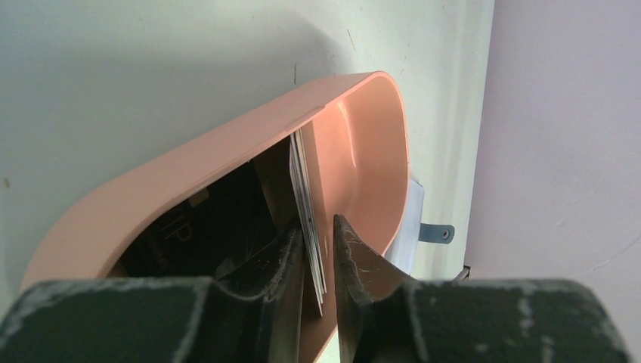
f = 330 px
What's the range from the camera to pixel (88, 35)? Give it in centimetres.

9.6 centimetres

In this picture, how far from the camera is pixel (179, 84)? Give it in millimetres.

122 millimetres

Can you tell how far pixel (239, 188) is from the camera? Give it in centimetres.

13.9 centimetres

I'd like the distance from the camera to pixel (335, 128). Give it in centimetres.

20.1 centimetres

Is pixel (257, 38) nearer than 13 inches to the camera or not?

Yes

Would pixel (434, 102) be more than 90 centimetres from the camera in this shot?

No

